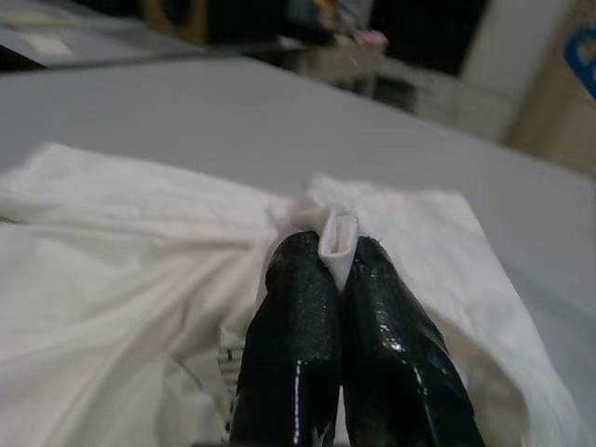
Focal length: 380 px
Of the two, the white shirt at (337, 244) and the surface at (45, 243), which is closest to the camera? The white shirt at (337, 244) is nearer.
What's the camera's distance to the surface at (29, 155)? It's roughly 345 millimeters from the lens.
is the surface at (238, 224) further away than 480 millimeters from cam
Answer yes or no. no
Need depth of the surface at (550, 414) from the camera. Close to 215 millimeters.
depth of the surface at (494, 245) The depth is 363 millimeters.
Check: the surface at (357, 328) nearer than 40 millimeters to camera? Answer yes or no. no
